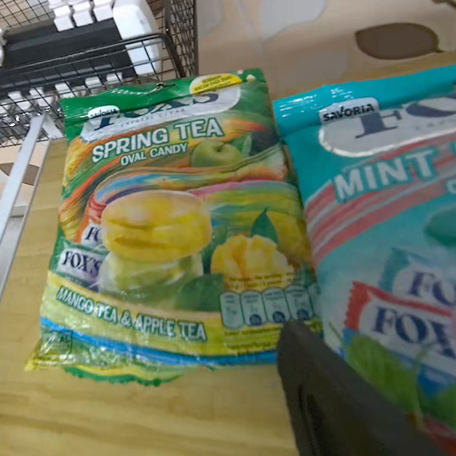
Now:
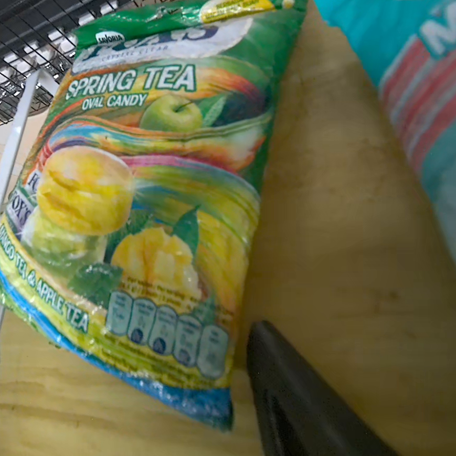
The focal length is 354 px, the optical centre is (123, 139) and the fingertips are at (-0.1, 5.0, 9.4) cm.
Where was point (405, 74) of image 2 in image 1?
[320, 203]
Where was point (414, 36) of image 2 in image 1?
[330, 181]
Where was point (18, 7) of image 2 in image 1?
[40, 64]
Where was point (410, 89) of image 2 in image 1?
[320, 215]
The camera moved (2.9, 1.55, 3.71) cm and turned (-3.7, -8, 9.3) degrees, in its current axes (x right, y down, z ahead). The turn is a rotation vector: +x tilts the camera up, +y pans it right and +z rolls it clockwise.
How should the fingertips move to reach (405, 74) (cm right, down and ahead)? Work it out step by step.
In image 1: (320, 203)
Lens distortion: small, but non-square pixels can throw off triangulation
Estimated depth: about 8.9 cm
Right of the camera = (x - centre x) * depth / focal length = (405 - 123) * 8.9 / 354 = 7.1 cm
Down from the camera = (y - centre y) * depth / focal length = (74 - 139) * 8.9 / 354 = -1.6 cm
Offset = (right, down, depth) - fingertips = (7.1, -1.6, 8.9) - (-0.1, 5.0, 9.4) = (7.2, -6.6, -0.5) cm
Between the fingers? no
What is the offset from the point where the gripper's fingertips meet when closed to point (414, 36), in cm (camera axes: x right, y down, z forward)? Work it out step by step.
In image 1: (330, 181)
Lens distortion: small, but non-square pixels can throw off triangulation
Estimated depth: about 8.8 cm
Right of the camera: about 7.3 cm
Down from the camera: about -2.4 cm
Offset = (right, down, depth) - fingertips = (7.3, -2.4, 8.8) - (-0.1, 5.0, 9.4) = (7.4, -7.4, -0.6) cm
Between the fingers? no
